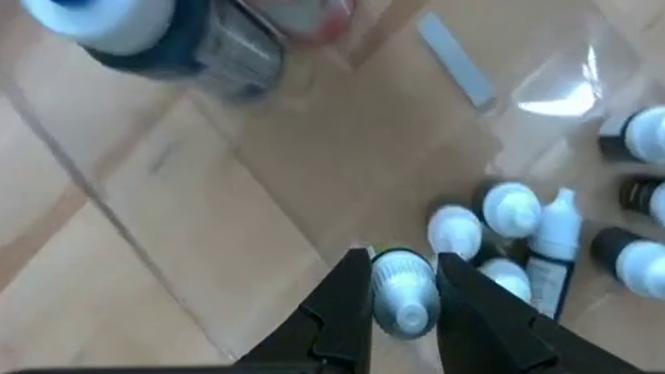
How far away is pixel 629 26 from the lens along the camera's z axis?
0.567ft

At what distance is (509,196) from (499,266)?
0.085 feet

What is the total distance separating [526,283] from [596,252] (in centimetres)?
4.2

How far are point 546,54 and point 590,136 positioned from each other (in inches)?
1.46

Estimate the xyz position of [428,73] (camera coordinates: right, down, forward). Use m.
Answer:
(0.039, -0.046, 0.187)

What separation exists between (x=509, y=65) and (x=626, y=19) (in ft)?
0.157

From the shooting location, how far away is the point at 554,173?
7.14 inches

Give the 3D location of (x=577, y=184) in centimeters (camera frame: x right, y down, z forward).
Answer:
(9.8, -0.1, 18.0)

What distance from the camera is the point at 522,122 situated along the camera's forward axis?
182 millimetres

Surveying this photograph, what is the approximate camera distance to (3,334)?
0.227 meters

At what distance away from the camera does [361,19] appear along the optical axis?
19.0cm

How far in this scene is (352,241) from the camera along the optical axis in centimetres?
19.7

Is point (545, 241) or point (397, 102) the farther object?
point (397, 102)

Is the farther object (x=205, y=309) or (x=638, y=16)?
(x=205, y=309)

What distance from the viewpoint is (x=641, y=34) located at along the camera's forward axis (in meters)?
0.172

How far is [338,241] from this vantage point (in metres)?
0.198

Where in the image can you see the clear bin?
[558, 76]

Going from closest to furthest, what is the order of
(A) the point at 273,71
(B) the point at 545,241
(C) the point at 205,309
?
(B) the point at 545,241 < (A) the point at 273,71 < (C) the point at 205,309
